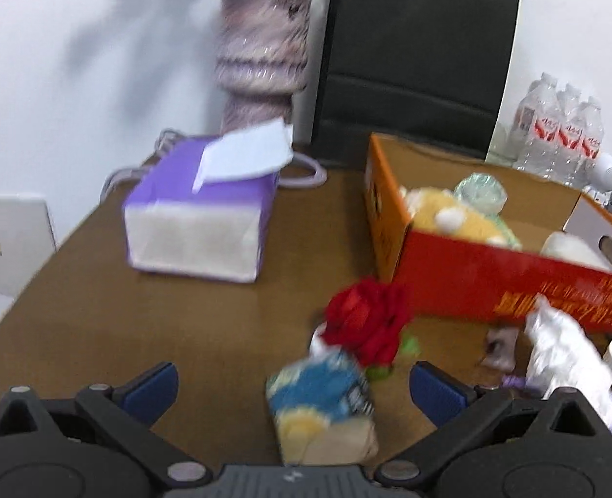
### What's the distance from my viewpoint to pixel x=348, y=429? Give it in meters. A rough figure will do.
0.15 meters

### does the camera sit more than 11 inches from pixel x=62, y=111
yes

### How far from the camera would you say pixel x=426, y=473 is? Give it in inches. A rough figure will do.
2 inches

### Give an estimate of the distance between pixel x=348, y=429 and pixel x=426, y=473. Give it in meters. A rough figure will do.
0.10 meters

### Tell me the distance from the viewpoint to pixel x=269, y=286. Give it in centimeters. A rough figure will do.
27 centimeters

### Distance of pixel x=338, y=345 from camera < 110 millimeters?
no

